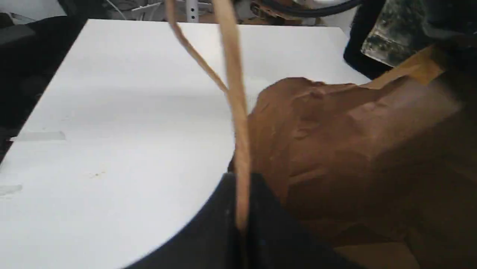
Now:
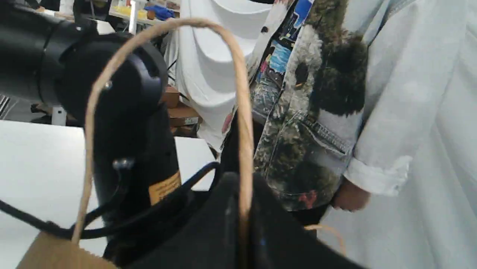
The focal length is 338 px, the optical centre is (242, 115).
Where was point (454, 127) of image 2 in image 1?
out of view
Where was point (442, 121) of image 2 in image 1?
out of view
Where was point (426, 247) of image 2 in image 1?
out of view
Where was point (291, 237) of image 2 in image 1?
on the gripper
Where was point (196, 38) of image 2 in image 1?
out of view
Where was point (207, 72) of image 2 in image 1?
out of view
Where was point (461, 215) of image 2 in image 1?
out of view
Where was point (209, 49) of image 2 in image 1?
out of view
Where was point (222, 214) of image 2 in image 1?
on the gripper
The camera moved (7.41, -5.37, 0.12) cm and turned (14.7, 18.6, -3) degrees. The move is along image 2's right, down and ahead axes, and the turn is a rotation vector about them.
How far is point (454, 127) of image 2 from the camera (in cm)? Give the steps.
In image 1: out of view, so can't triangulate
Estimated depth ≈ 103.9 cm
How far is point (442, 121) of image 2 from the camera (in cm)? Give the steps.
In image 1: out of view, so can't triangulate
Estimated depth ≈ 107.2 cm
